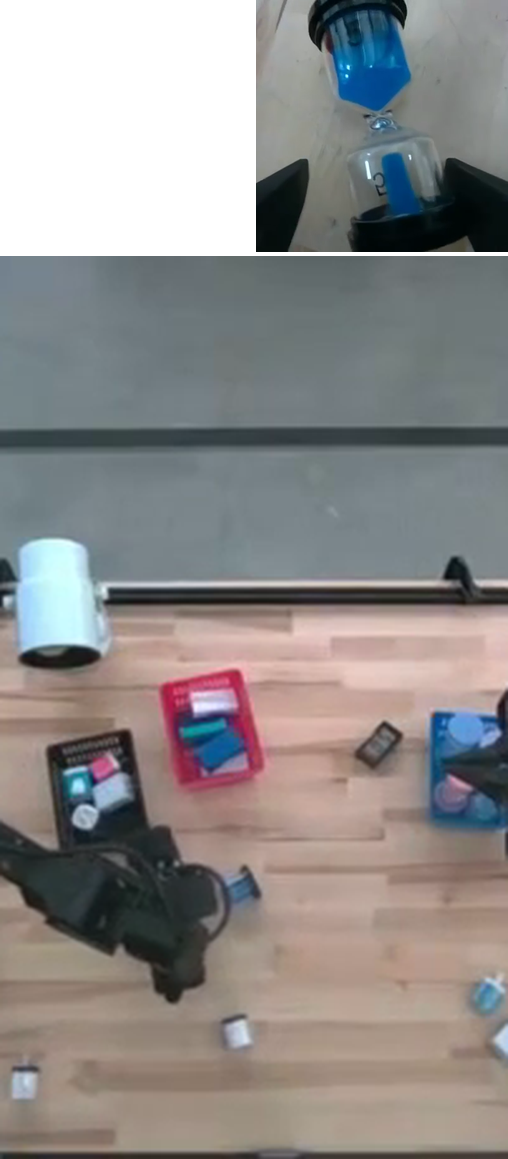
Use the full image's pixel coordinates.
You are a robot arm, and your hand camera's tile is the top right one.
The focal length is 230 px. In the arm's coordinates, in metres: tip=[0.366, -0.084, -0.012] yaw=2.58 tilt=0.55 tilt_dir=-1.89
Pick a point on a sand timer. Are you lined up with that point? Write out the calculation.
Sand timer: pixel (373, 105)
Going straight down, the gripper lands at: (378, 167)
Offset right in the picture ≈ 0.000 m
Offset up in the picture ≈ 0.025 m
Picture right, in the arm's axes = (cos(yaw), sin(yaw)) = (cos(2.58), sin(2.58)) = (-0.846, 0.533)
Picture up, in the arm's axes = (-sin(yaw), cos(yaw)) = (-0.533, -0.846)
Move = offset right × picture right + offset up × picture up = 0.000 × (-0.846, 0.533) + 0.025 × (-0.533, -0.846) = (-0.013, -0.021) m
Target = tip + move = (0.366, -0.084) + (-0.013, -0.021) = (0.353, -0.105) m
Length of the move = √((-0.013)² + (-0.021)²) = 0.025 m
Lined up (within 0.02 m)? 0.025 ≥ 0.02, so no
